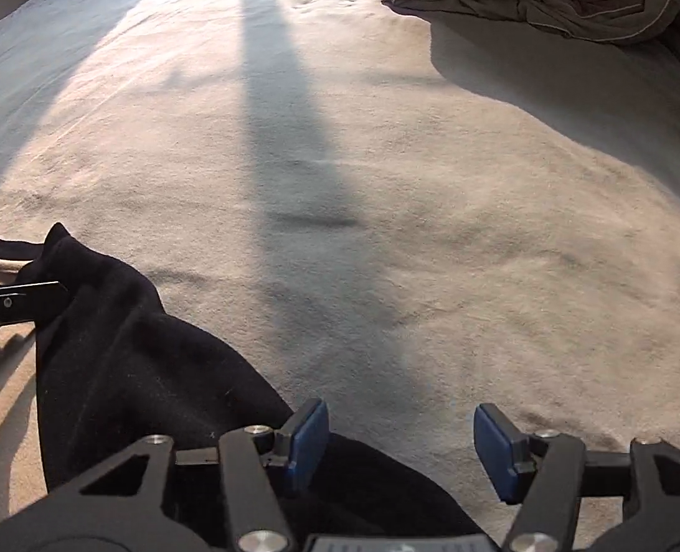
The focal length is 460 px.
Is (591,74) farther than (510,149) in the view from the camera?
Yes

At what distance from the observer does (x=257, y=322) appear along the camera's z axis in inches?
8.91

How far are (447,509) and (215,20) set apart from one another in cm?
73.1

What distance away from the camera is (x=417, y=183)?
0.968 ft

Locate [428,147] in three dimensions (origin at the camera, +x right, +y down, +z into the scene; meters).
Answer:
(0.063, -0.095, 0.326)

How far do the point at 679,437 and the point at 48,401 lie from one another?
0.304 meters

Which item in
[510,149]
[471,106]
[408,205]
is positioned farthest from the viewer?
[471,106]

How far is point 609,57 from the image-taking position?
0.496m

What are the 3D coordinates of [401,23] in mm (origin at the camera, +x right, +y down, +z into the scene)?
(75, -349, 567)

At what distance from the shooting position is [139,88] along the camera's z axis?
1.495ft

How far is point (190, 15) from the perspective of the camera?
0.682 meters

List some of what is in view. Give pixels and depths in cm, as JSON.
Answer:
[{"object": "black sleeve", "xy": [147, 359], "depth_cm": 18.3}]

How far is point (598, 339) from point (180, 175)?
29.1 cm

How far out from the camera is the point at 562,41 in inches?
21.18

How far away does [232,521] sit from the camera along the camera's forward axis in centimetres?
6.3

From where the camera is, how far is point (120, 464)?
0.262 feet

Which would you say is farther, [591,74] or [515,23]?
[515,23]

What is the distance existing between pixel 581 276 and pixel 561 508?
0.202 m
